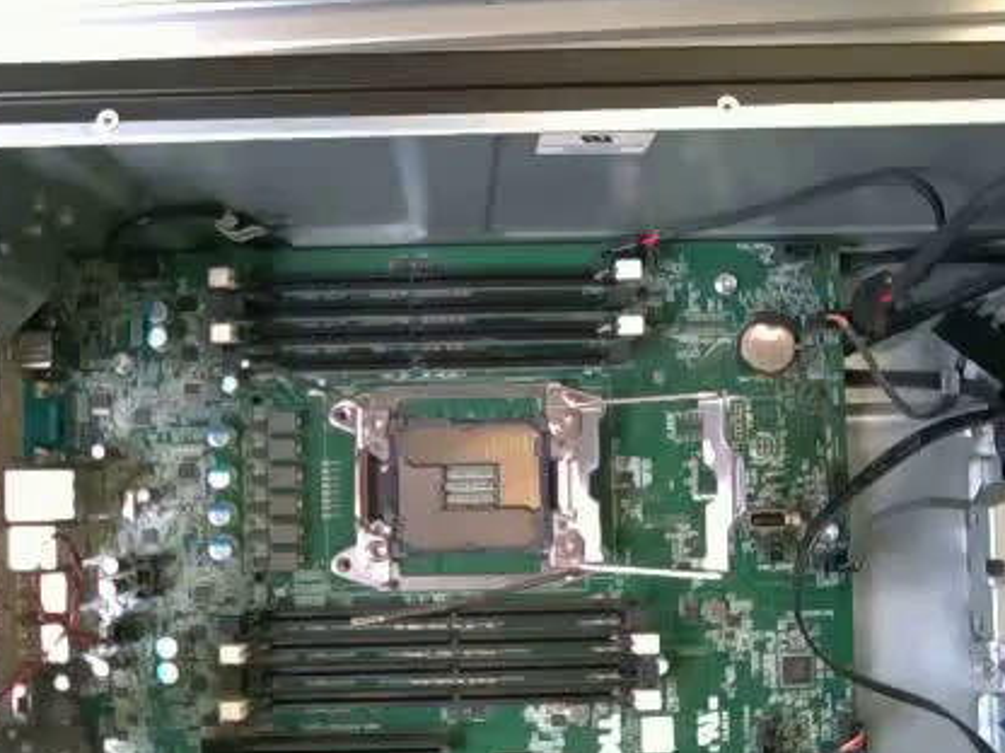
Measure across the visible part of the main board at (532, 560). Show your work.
Physical size ~ 26.9 cm
Edge pixels: (82, 605), (796, 534)
Size in pixels = sqrt((796 - 82)**2 + (605 - 534)**2) = 718 px
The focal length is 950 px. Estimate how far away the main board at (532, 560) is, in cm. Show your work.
Depth = focal length * physical size / size in pixels = 950 * 26.9 / 718 = 35.6 cm
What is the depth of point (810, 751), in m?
0.354
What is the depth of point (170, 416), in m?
0.358
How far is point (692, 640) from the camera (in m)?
0.355
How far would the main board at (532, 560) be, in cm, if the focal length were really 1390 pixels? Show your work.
Depth = focal length * physical size / size in pixels = 1390 * 26.9 / 718 = 52.1 cm
